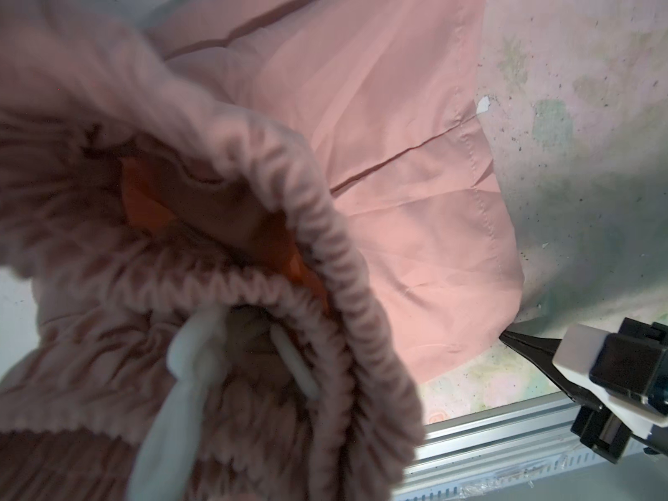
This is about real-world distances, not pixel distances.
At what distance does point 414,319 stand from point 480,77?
19.1 centimetres

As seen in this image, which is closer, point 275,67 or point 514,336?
point 275,67

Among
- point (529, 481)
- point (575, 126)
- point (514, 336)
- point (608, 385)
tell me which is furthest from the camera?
point (529, 481)

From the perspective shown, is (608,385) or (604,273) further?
(604,273)

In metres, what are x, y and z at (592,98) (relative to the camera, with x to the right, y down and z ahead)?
(0.206, -0.112, 0.241)

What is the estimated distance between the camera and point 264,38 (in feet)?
0.616

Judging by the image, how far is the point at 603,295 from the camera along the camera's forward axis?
0.307 metres

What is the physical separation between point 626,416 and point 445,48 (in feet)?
0.854

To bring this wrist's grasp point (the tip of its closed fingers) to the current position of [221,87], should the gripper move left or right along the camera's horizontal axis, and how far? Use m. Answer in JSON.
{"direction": "left", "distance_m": 0.071}

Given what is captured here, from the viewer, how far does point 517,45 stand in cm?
21.9

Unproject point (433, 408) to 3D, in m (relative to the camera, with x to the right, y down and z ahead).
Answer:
(0.115, 0.173, 0.320)

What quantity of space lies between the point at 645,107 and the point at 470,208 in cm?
16.1

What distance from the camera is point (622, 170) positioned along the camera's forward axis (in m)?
0.266

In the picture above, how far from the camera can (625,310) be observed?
320 mm

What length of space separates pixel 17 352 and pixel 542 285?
0.485m

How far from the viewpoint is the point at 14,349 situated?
0.222m

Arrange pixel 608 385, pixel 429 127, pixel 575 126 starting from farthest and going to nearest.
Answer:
pixel 575 126, pixel 429 127, pixel 608 385

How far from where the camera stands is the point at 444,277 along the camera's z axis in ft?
0.852

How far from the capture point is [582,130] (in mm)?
248

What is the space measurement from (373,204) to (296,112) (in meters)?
0.085

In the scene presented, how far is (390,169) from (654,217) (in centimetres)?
27.7

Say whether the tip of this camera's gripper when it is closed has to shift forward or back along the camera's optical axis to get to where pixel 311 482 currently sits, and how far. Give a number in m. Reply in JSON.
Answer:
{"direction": "back", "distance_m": 0.026}

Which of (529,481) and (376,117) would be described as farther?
(529,481)

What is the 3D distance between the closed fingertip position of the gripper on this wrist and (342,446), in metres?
0.008

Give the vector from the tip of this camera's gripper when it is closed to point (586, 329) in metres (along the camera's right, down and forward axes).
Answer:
(0.166, -0.010, 0.093)

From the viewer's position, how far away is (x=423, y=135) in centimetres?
22.3

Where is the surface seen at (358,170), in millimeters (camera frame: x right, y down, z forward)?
(18, -56, 221)
